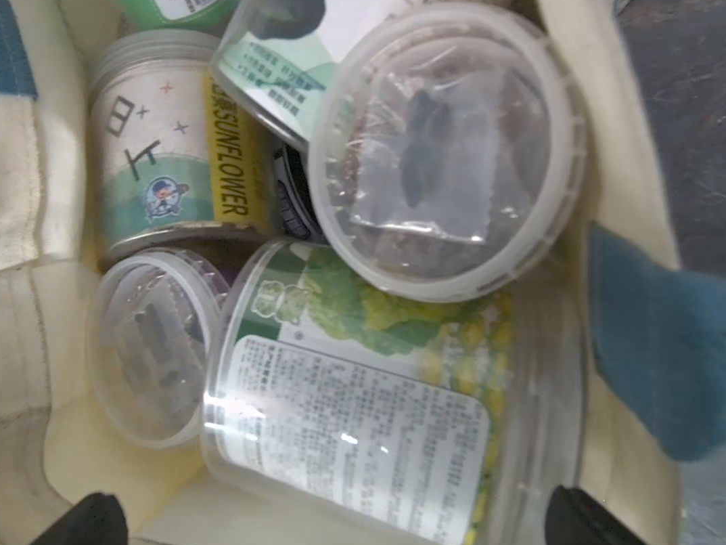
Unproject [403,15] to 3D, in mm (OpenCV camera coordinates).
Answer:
(11, -66, 123)

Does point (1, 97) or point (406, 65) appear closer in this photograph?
point (406, 65)

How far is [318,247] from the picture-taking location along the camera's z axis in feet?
0.509

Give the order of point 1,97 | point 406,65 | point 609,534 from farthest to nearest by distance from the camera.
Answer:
point 1,97 → point 406,65 → point 609,534

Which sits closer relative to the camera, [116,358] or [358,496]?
[358,496]

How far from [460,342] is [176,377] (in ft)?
0.334

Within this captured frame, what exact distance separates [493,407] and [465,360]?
0.043 feet

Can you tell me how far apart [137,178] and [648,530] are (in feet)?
0.628

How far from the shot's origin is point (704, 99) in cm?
22.8

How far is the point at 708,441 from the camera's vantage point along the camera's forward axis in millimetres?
102

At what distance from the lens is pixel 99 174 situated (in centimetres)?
18.0

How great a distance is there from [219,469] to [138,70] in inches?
5.93

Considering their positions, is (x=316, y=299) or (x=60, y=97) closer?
(x=316, y=299)

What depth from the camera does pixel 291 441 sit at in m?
0.132

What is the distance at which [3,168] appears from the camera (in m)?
0.156

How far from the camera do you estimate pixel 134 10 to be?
18.8cm

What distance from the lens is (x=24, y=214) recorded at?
160 mm

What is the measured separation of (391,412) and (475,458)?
24mm

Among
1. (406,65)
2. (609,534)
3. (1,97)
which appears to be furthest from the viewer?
(1,97)

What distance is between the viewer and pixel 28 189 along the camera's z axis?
0.525 feet

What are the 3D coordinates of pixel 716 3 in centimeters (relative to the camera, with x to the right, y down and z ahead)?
(17.2, -12.2, 22.8)

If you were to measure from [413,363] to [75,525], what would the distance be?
0.273ft

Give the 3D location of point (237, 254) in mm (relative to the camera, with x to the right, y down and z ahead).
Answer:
(-50, -7, 175)
